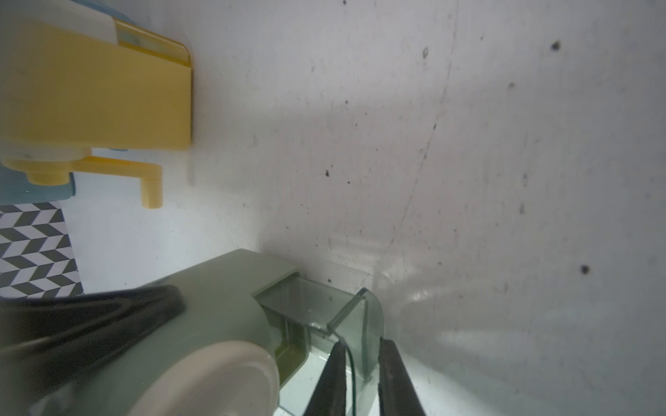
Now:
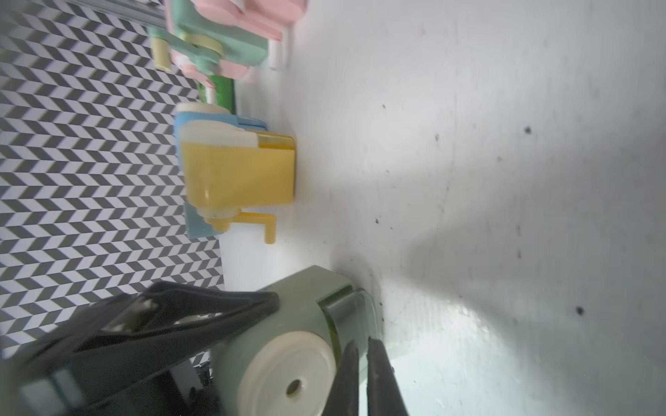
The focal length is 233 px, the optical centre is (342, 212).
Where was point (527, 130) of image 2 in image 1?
[554, 46]
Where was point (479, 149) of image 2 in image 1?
[486, 71]
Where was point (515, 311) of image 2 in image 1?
[508, 276]
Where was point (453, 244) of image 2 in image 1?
[437, 200]
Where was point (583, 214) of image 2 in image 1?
[608, 156]
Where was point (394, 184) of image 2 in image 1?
[356, 122]
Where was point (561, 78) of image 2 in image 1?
out of view
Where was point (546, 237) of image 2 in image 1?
[558, 187]
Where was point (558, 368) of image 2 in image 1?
[549, 333]
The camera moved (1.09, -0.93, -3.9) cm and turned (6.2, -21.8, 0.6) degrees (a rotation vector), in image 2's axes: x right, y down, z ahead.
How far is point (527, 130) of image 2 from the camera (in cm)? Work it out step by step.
In image 1: (554, 46)
Lens distortion: small, but non-square pixels can throw off triangulation
Depth ≈ 7.8 cm
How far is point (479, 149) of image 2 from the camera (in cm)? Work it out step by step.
In image 1: (486, 71)
Lens distortion: small, but non-square pixels can throw off triangulation
Depth ≈ 9.0 cm
